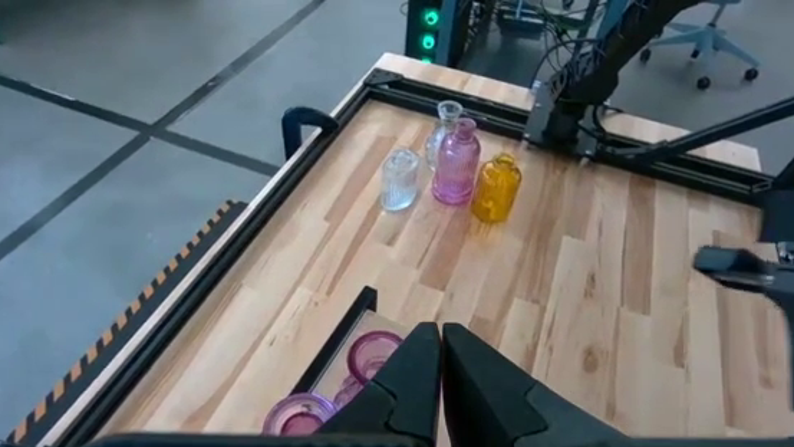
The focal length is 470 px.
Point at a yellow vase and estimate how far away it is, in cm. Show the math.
Pixel: (500, 173)
Edge pixels: (484, 222), (507, 153)
Span in pixels = sqrt((507 - 484)^2 + (222 - 153)^2) = 73 px
Physical span ≈ 10.5 cm
Distance = focal length * physical span / span in pixels = 470 * 10.5 / 73 = 67.6 cm
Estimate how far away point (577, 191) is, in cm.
76.5
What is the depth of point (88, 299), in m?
1.58
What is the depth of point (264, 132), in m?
2.25
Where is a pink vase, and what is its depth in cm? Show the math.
Pixel: (458, 153)
Edge pixels: (449, 203), (466, 118)
Span in pixels = sqrt((466 - 449)^2 + (203 - 118)^2) = 87 px
Physical span ≈ 12.8 cm
Distance = focal length * physical span / span in pixels = 470 * 12.8 / 87 = 69.1 cm
